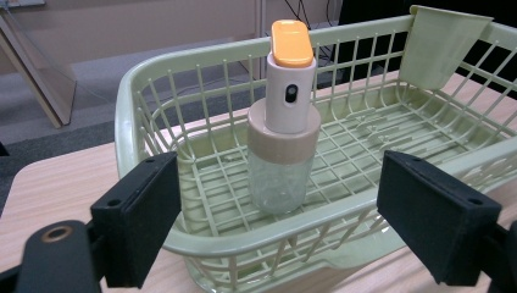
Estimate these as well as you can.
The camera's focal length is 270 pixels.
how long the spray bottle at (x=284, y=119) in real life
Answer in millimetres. 169mm
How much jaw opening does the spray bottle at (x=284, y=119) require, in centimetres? 5.8cm
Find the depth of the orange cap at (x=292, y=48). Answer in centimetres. 17.0cm
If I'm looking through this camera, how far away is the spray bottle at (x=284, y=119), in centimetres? 18.9cm
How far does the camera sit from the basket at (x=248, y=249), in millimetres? 118mm
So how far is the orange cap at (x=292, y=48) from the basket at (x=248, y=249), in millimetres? 124mm
